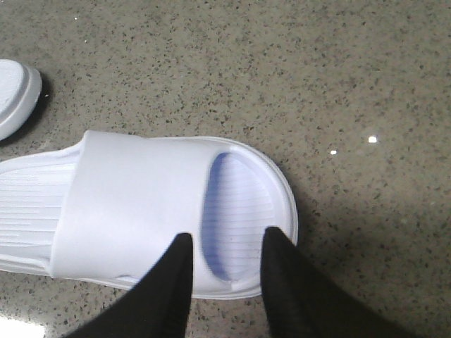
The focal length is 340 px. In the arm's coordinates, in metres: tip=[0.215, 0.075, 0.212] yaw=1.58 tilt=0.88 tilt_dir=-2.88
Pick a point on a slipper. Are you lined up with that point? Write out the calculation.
Slipper: at (93, 210)
Going straight down, the gripper lands at: (278, 289)
Gap right in the picture: about -0.086 m
Gap up in the picture: about 0.038 m
Picture right, in the arm's axes = (cos(yaw), sin(yaw)) = (cos(1.58), sin(1.58)) = (-0.009, 1.000)
Picture up, in the arm's axes = (-sin(yaw), cos(yaw)) = (-1.000, -0.009)
Move = gap right * picture right + gap up * picture up = -0.086 * (-0.009, 1.000) + 0.038 * (-1.000, -0.009) = (-0.037, -0.086) m
Goal = tip + move = (0.215, 0.075) + (-0.037, -0.086) = (0.178, -0.011) m
Length of the move = sqrt((-0.037)^2 + (-0.086)^2) = 0.094 m
Lined up (within 0.02 m)? 0.094 >= 0.02, so no
